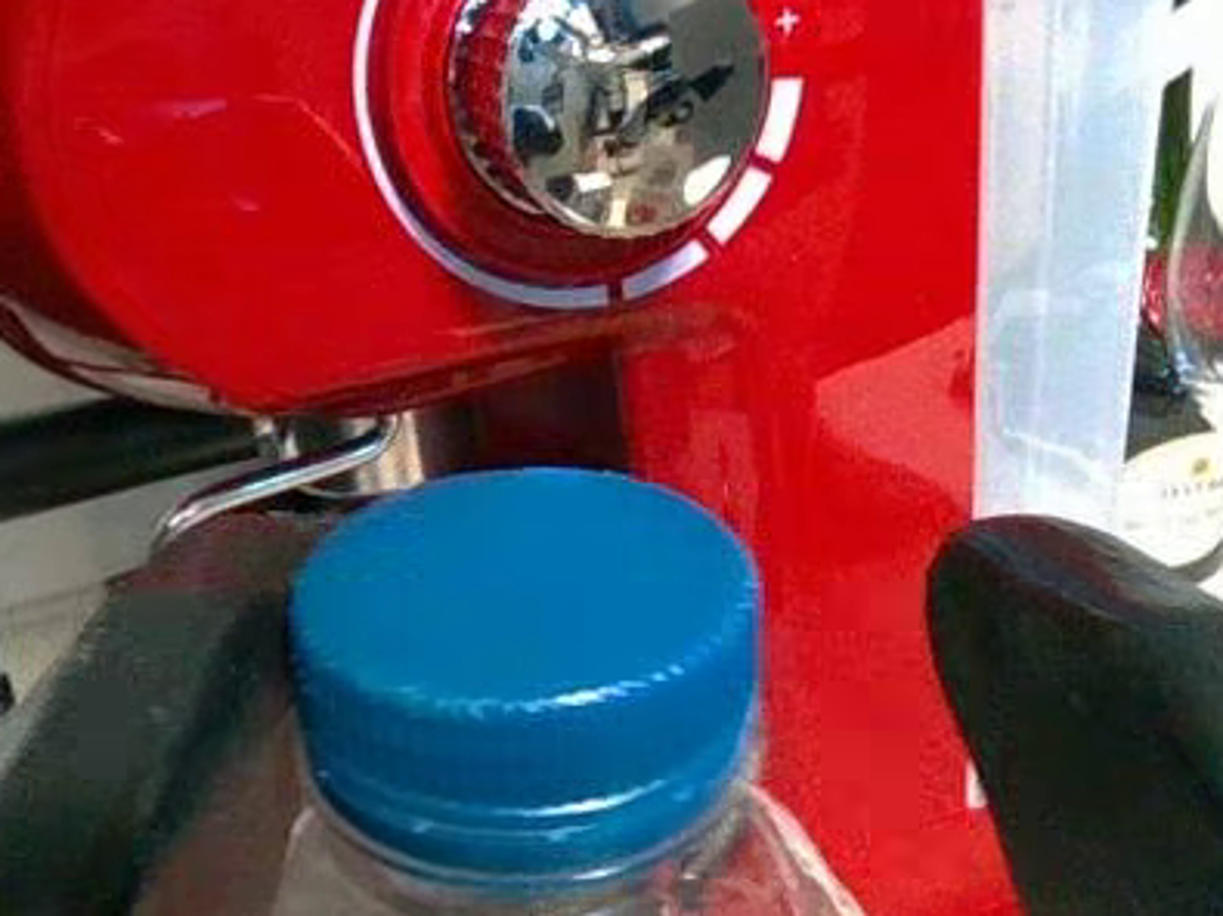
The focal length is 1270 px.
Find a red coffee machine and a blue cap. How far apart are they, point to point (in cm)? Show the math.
Red coffee machine: at (500, 78), depth ≈ 17.0 cm
Blue cap: at (527, 642), depth ≈ 8.1 cm
Gap across the image ≈ 6.1 cm
Depth gap = 17.0 - 8.1 = 8.9 cm
Straight-line distance = √(gap across the image² + depth gap²) = √(6.1² + 8.9²) = 10.8 cm
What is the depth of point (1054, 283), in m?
0.24
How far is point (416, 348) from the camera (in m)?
0.19
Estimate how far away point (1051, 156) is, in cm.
23.1
